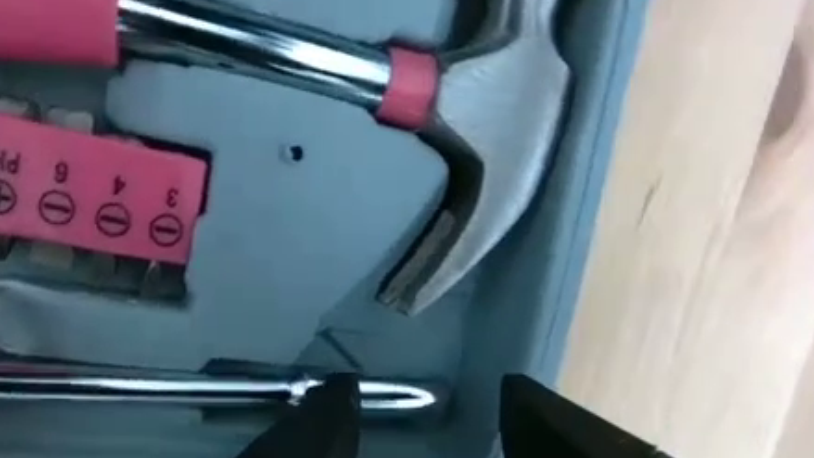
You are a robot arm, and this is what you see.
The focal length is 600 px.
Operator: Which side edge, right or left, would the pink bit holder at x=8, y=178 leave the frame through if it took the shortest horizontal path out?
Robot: left
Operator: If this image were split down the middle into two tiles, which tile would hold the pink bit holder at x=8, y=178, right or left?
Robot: left
